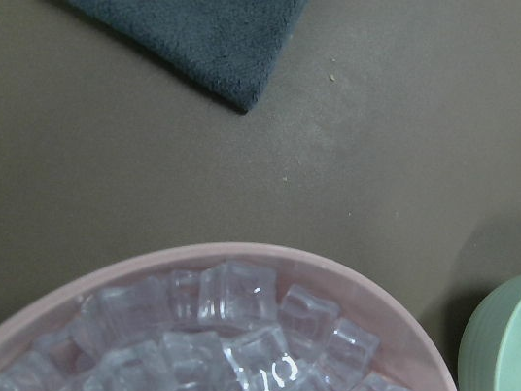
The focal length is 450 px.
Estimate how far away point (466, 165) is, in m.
0.31
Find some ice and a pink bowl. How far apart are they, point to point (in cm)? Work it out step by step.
Ice: pixel (308, 316), depth ~ 18.2 cm
Pink bowl: pixel (407, 357), depth ~ 18.7 cm
Offset in the image plane ~ 4.5 cm
Depth offset = 18.7 - 18.2 = 0.5 cm
Straight-line distance = sqrt(offset in the image plane**2 + depth offset**2) = sqrt(4.5**2 + 0.5**2) = 4.5 cm
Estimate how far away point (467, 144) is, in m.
0.31
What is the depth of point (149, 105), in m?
0.23
